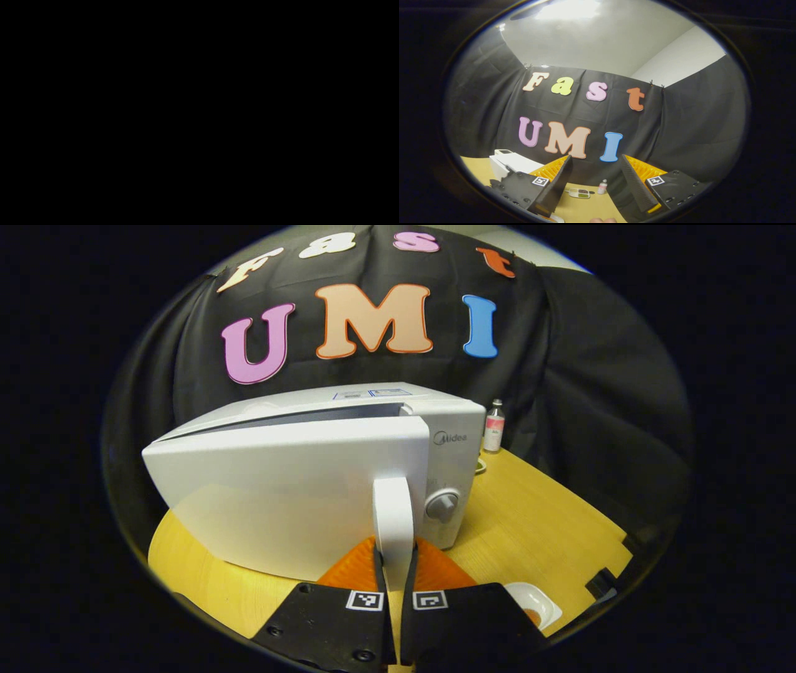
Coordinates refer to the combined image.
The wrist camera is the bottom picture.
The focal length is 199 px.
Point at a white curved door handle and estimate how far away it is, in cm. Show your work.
Location: (392, 524)
Edges: (375, 536), (414, 531)
Apparent size = √((414 - 375)² + (536 - 531)²) = 39 px
Physical size ≈ 2.1 cm
Depth = focal length · physical size / apparent size = 199 · 2.1 / 39 = 10.7 cm
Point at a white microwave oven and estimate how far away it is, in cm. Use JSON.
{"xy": [297, 473], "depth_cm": 11.0}
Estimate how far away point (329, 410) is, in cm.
14.8
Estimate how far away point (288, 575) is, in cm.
17.6
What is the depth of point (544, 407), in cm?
67.6
